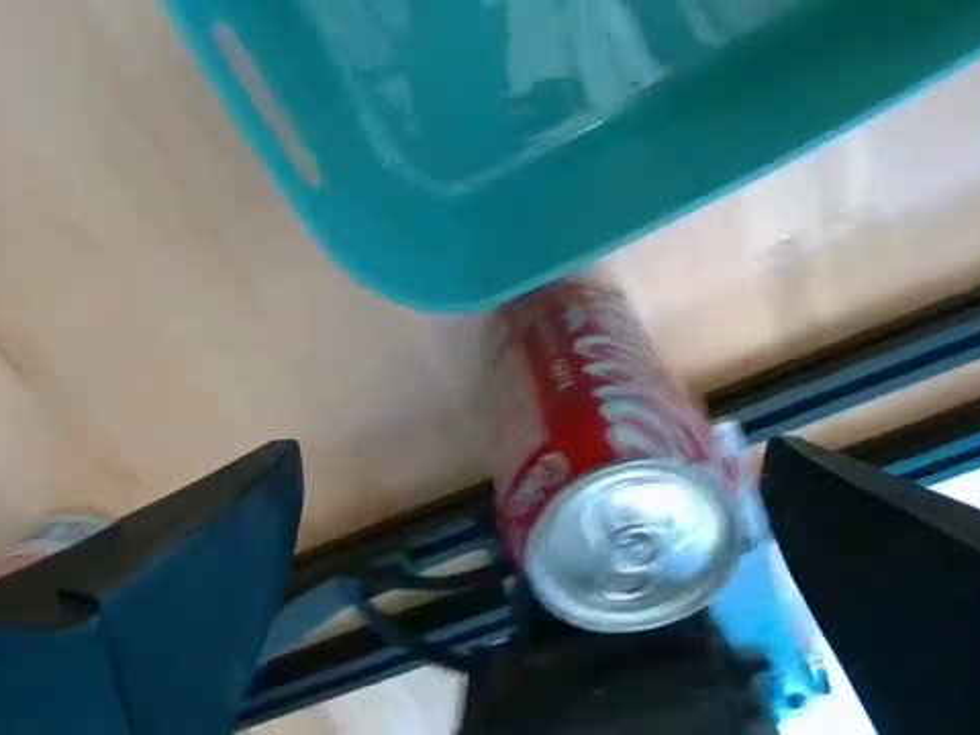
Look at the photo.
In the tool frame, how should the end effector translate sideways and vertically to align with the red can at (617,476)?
2.2 centimetres right, 2.4 centimetres down

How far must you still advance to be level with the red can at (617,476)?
~4.3 centimetres

